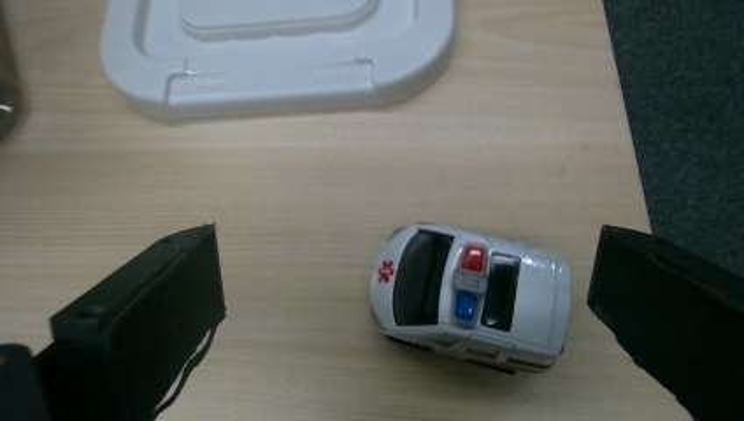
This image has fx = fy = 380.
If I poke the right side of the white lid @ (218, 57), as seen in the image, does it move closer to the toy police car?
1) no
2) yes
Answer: 1
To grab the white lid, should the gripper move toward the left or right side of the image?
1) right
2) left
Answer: 2
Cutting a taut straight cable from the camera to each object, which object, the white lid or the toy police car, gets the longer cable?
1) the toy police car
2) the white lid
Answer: 2
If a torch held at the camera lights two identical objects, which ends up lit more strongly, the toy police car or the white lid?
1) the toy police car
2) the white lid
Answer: 1
